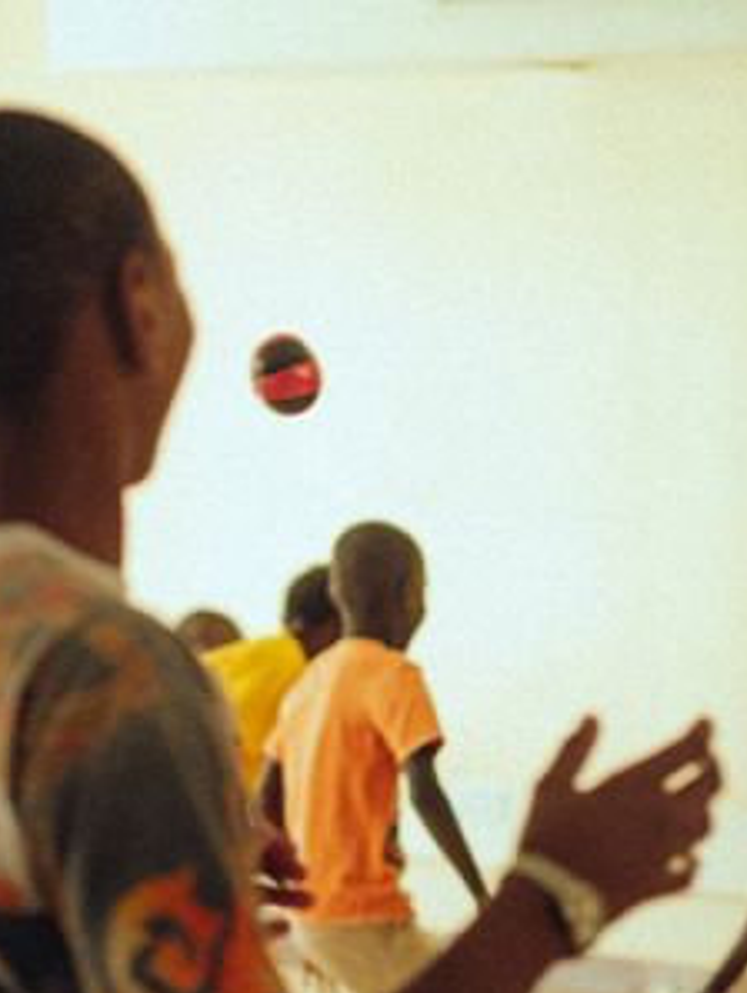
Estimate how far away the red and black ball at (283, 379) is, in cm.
871.1
